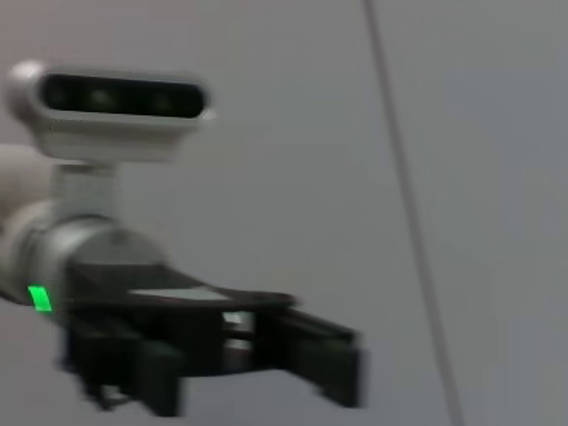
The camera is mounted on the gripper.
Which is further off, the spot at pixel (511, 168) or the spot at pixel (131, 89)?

the spot at pixel (511, 168)

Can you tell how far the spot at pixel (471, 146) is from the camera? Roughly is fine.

about 33 inches

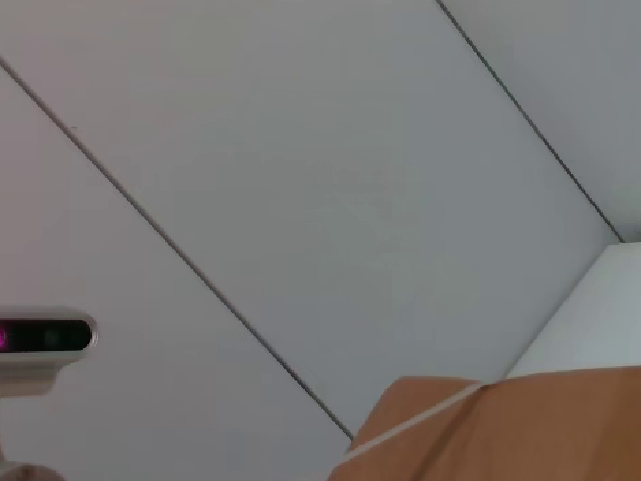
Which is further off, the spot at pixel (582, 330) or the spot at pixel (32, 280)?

the spot at pixel (582, 330)

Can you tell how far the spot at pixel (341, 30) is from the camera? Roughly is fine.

about 34 inches

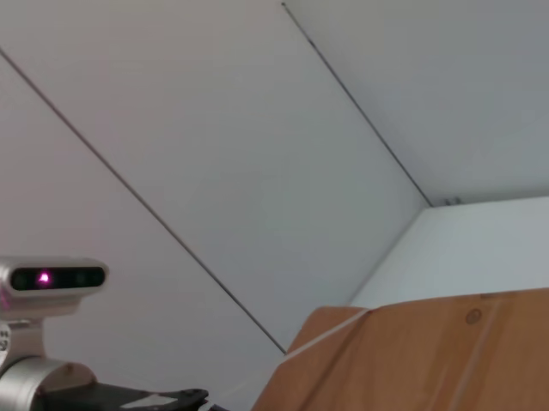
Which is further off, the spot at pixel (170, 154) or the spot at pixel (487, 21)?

the spot at pixel (170, 154)

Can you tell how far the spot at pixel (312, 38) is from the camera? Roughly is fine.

about 35 inches

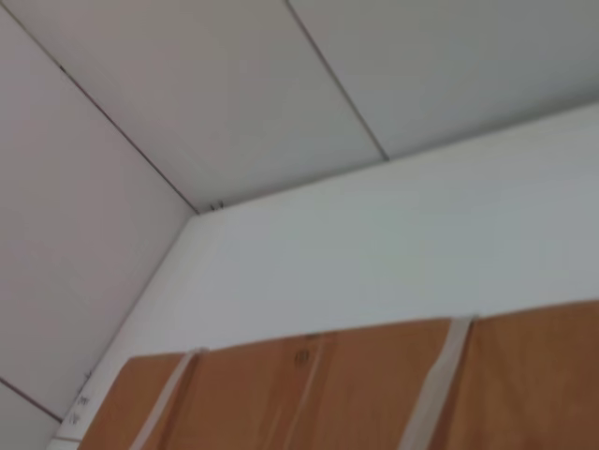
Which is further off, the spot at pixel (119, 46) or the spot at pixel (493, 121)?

the spot at pixel (119, 46)

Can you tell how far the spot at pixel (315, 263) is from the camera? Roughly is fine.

about 27 inches

